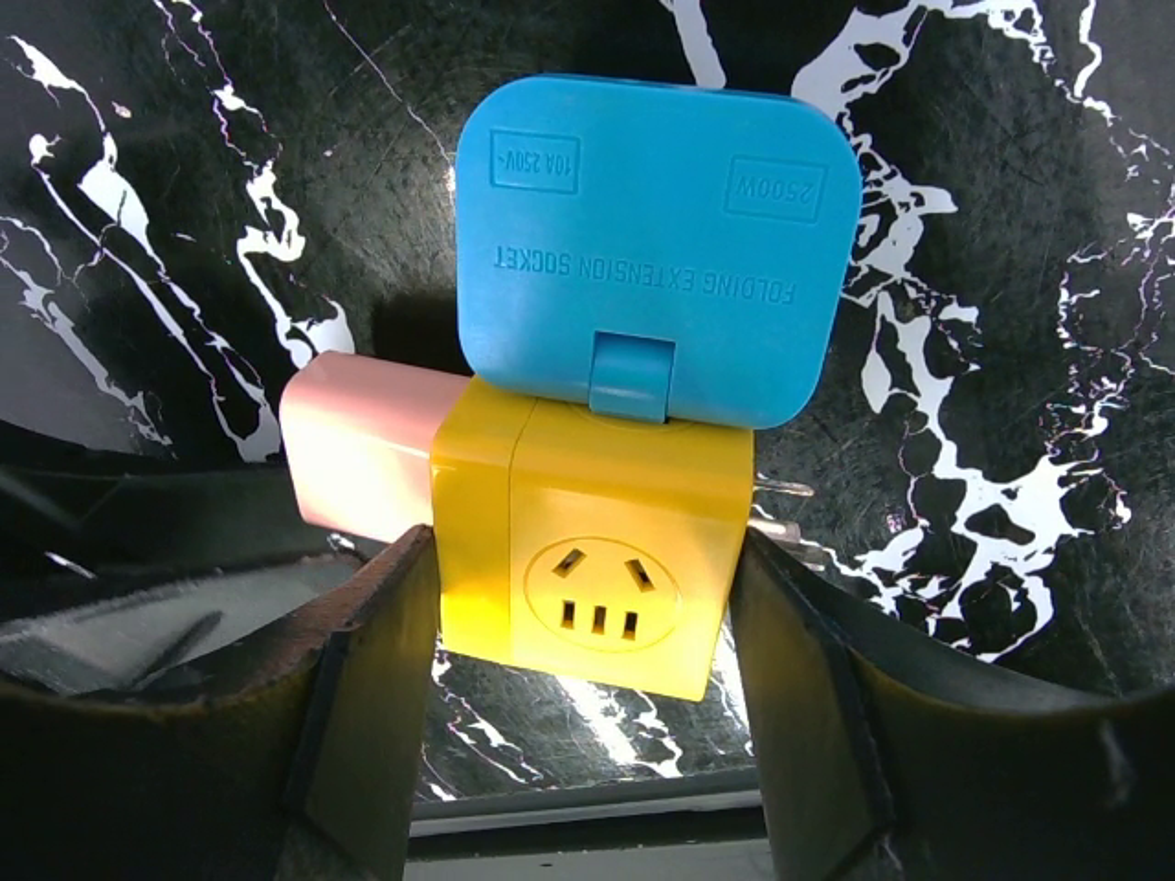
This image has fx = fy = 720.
Hey, quick question: would the yellow cube socket be too wide for the gripper if the fingers open to 4 inches?

No

In the photo, does the yellow cube socket lie right or left of the pale pink plug?

Right

